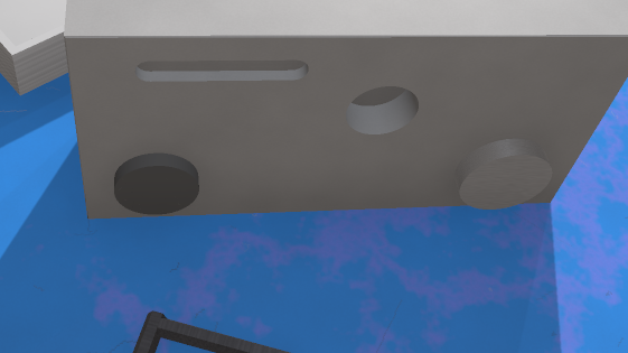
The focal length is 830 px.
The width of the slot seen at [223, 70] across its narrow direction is 1 cm.
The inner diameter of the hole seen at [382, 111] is 3 cm.
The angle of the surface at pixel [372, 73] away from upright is 0 degrees.
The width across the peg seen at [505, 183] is 4 cm.
